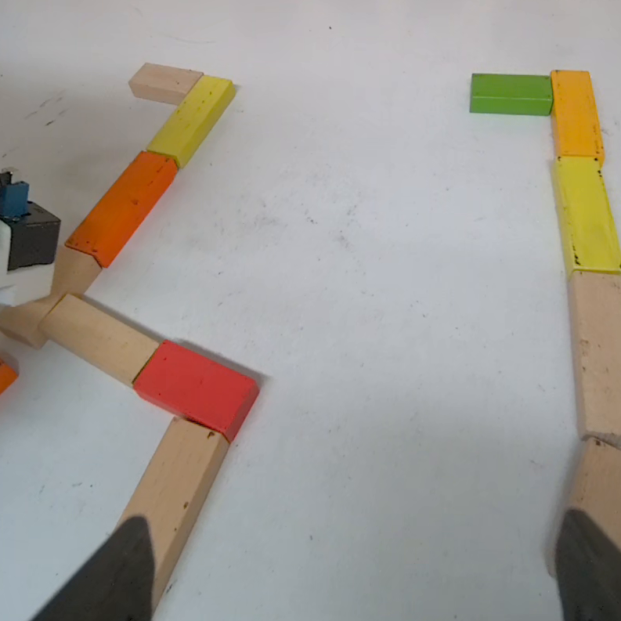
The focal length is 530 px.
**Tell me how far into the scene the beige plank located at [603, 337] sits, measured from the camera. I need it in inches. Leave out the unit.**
11

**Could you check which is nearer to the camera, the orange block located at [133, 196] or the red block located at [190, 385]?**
red block

